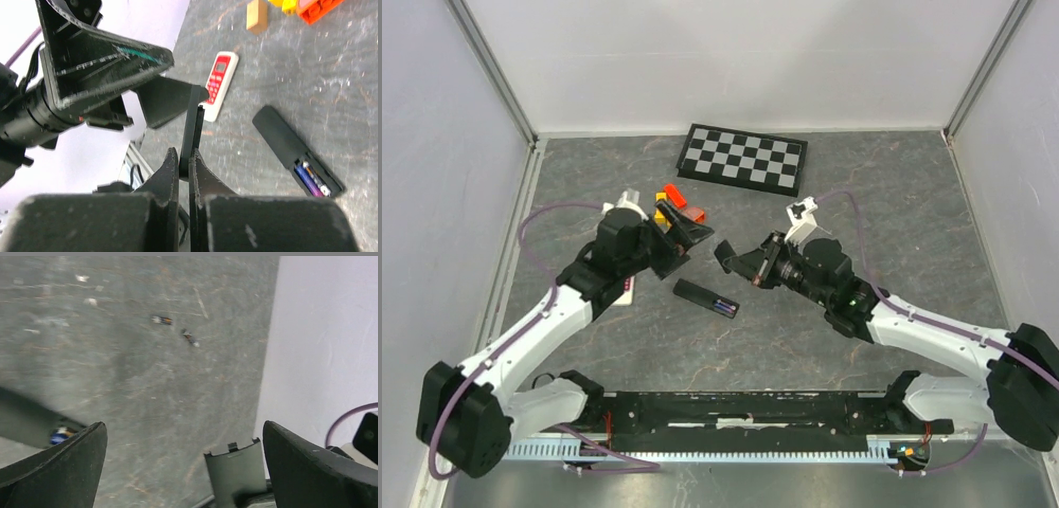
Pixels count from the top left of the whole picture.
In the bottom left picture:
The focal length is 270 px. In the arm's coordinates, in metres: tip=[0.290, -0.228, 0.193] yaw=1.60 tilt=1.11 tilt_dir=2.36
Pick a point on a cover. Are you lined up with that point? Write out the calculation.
Cover: at (235, 472)
Where the gripper would land if it went straight down: (26, 392)
Error right in the image ~ 0.038 m
Error up in the image ~ -0.039 m
Image right, in the arm's axes = (cos(yaw), sin(yaw)) = (cos(1.60), sin(1.60)) = (-0.029, 1.000)
Image up, in the arm's axes = (-sin(yaw), cos(yaw)) = (-1.000, -0.029)
Move = error right * image right + error up * image up = 0.038 * (-0.029, 1.000) + (-0.039) * (-1.000, -0.029) = (0.038, 0.039) m
Target = tip + move = (0.290, -0.228) + (0.038, 0.039) = (0.328, -0.189) m
Distance to move = sqrt(0.038**2 + 0.039**2) = 0.054 m
Lined up (within 0.02 m)? 0.054 >= 0.02, so no
